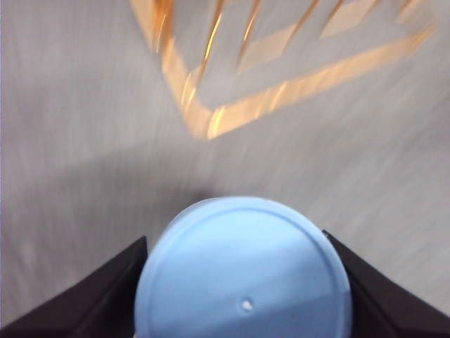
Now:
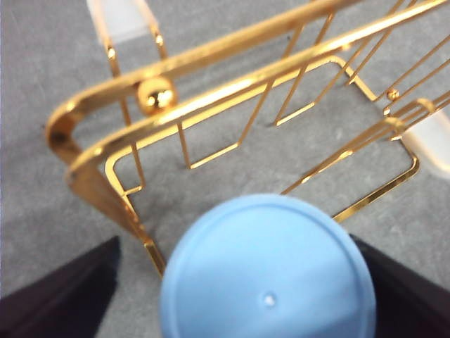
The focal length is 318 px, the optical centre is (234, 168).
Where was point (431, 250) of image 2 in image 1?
[416, 121]
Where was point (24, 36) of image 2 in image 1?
out of view
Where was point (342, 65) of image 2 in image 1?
out of view
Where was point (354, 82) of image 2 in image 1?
out of view
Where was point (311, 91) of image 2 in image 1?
out of view
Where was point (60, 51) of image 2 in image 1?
out of view
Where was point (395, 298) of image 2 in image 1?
on the gripper
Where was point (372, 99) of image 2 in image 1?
out of view
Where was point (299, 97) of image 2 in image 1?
out of view
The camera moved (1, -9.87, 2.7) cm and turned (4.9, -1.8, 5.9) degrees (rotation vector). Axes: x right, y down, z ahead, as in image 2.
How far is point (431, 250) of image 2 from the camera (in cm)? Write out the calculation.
In image 1: (416, 121)
Lens distortion: small
With the camera's turn undone = (416, 121) rotated by (-4.9, 1.8, -5.9) degrees = (423, 129)
Disparity in y = 129 − 250 = -121 px
Pixels from centre = 129 − 168 = -39 px
Depth = (focal length × move down − pixels from centre × move ahead) ÷ disparity = (318 × (-9.87) − (-39) × 2.7) ÷ (-121) = (-3138.66 − (-105.3)) ÷ (-121) = -3033.36 ÷ (-121) = 25.1 cm
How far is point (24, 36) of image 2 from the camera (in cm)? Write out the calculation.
In image 1: out of view, so can't triangulate
Depth by eye ≈ 26.9 cm
